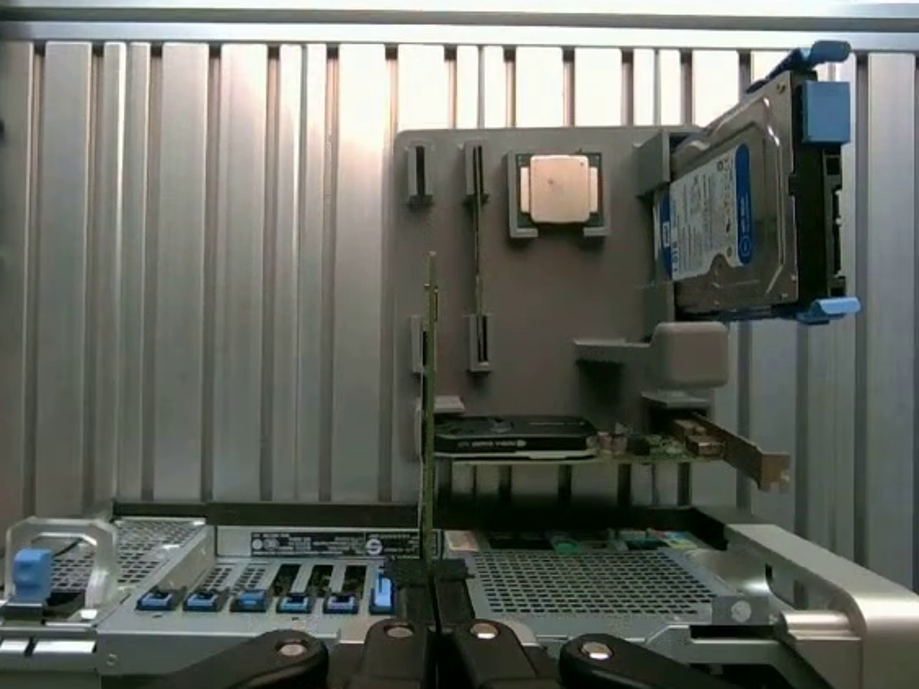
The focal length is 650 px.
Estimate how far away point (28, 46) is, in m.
0.43
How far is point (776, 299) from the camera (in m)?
0.29
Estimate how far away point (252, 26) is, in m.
0.43
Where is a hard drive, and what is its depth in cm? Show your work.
Position in the image: (746, 217)
Edge pixels: (744, 100), (752, 317)
Apparent span = √((752 − 744)² + (317 − 100)²) = 217 px
True span ≈ 10.5 cm
Distance = focal length × true span ÷ apparent span = 650 × 10.5 ÷ 217 = 31.5 cm
